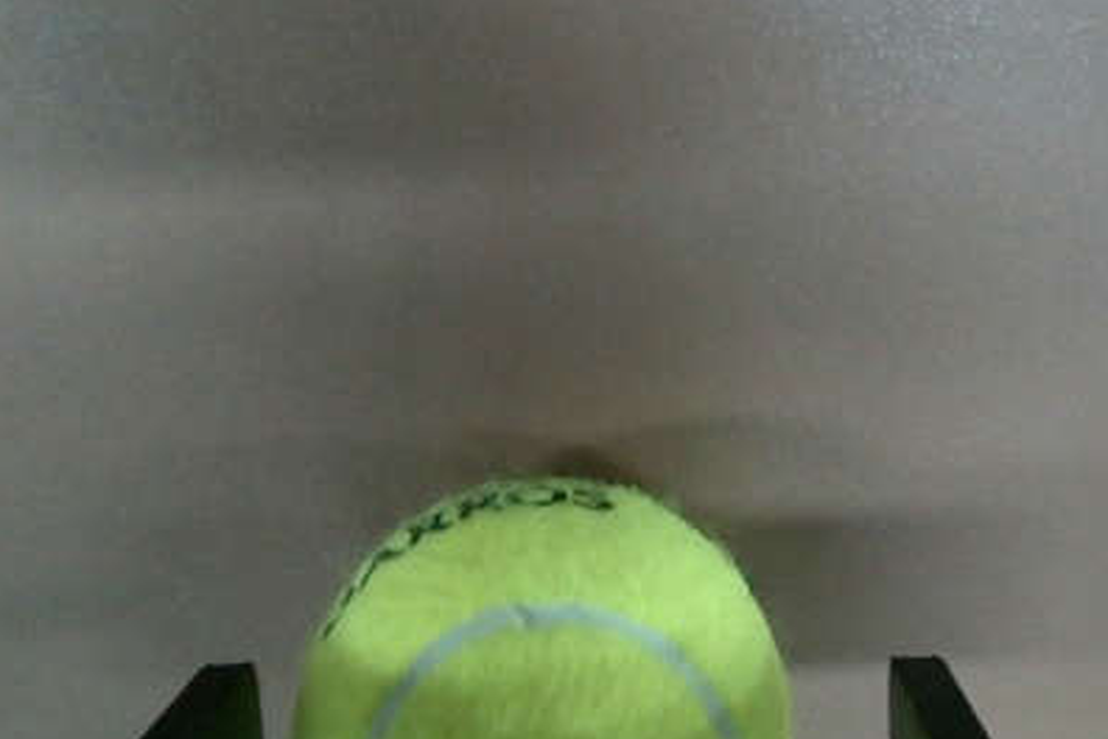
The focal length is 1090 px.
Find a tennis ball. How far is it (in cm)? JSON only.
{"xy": [544, 715], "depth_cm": 12.6}
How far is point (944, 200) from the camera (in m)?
0.16
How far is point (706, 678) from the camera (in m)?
0.13
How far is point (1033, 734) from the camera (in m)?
0.19
